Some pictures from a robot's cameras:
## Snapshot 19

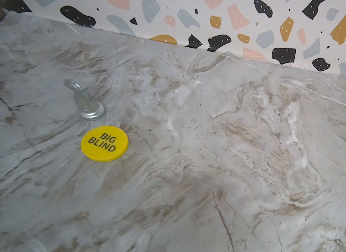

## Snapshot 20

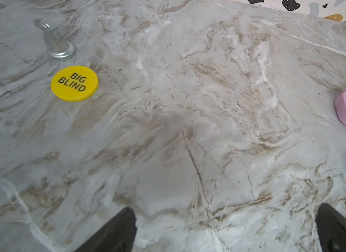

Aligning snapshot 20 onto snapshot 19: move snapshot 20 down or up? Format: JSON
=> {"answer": "down"}
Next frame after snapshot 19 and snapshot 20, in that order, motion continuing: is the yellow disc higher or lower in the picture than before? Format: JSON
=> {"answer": "higher"}
